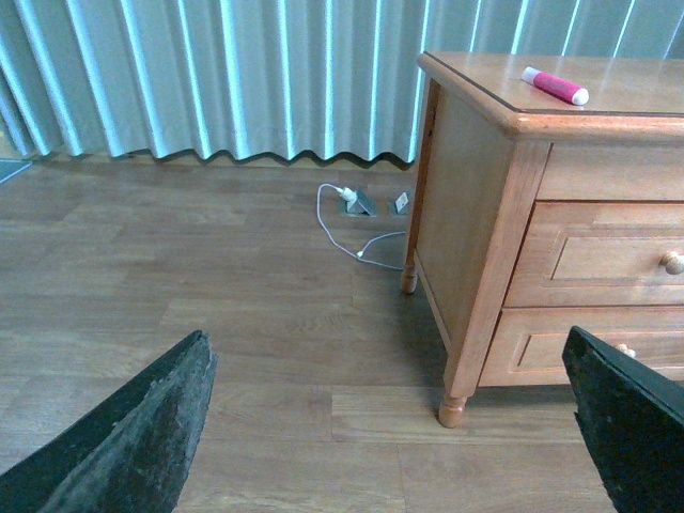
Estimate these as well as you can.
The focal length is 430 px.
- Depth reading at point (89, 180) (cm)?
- 142.9 centimetres
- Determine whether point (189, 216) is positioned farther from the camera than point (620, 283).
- Yes
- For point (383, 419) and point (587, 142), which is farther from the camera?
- Point (383, 419)
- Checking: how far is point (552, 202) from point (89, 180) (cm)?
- 147.1 centimetres
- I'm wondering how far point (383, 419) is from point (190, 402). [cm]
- 65.9 centimetres
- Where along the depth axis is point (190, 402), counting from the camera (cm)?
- 9.0 centimetres
